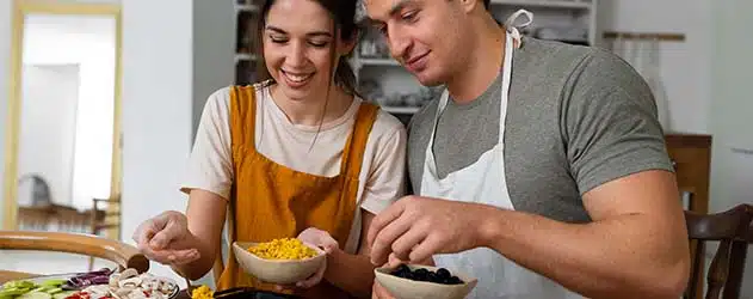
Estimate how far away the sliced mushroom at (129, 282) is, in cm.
103.5
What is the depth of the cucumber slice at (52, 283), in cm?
109.9
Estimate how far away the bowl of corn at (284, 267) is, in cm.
110.8
